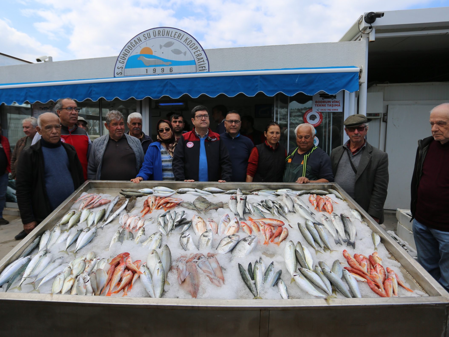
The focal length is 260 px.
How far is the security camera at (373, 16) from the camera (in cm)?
474.2
